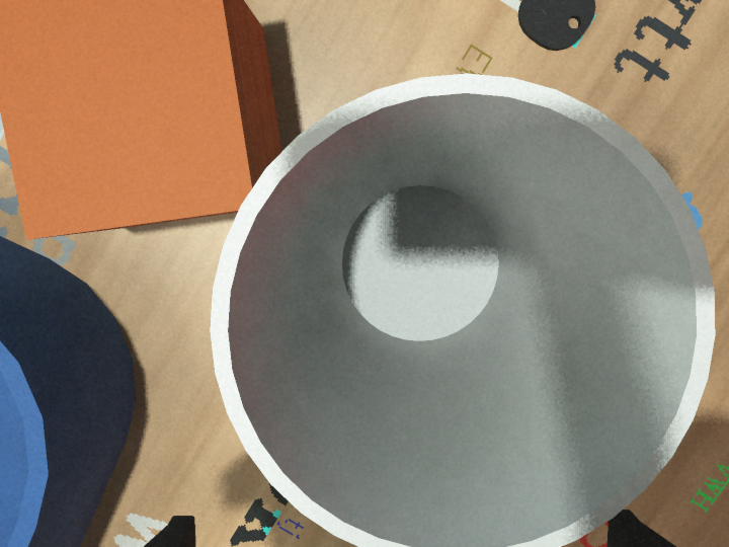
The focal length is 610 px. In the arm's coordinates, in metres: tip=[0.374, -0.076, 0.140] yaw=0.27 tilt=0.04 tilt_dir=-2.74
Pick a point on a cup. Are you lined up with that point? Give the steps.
Cup: at (463, 317)
Going straight down, the gripper lands at: (395, 428)
Offset right in the picture ≈ 0.023 m
Offset up in the picture ≈ 0.041 m
Picture right, in the arm's axes = (cos(yaw), sin(yaw)) = (cos(0.27), sin(0.27)) = (0.964, 0.267)
Picture up, in the arm's axes = (-sin(yaw), cos(yaw)) = (-0.267, 0.964)
Move = offset right × picture right + offset up × picture up = 0.023 × (0.964, 0.267) + 0.041 × (-0.267, 0.964) = (0.011, 0.046) m
Goal = tip + move = (0.374, -0.076) + (0.011, 0.046) = (0.385, -0.030) m
Length of the move = √(0.011² + 0.046²) = 0.047 m
Lined up (within 0.02 m)? 0.047 ≥ 0.02, so no
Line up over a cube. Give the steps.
Cube: at (133, 110)
Going straight down, the gripper lands at: (395, 428)
Offset right in the picture ≈ -0.065 m
Offset up in the picture ≈ 0.103 m
Picture right, in the arm's axes = (cos(yaw), sin(yaw)) = (cos(0.27), sin(0.27)) = (0.964, 0.267)
Picture up, in the arm's axes = (-sin(yaw), cos(yaw)) = (-0.267, 0.964)
Move = offset right × picture right + offset up × picture up = -0.065 × (0.964, 0.267) + 0.103 × (-0.267, 0.964) = (-0.090, 0.082) m
Goal = tip + move = (0.374, -0.076) + (-0.090, 0.082) = (0.284, 0.006) m
Length of the move = √((-0.090)² + 0.082²) = 0.122 m
Lined up before the move (within 0.02 m)? 0.122 ≥ 0.02, so no
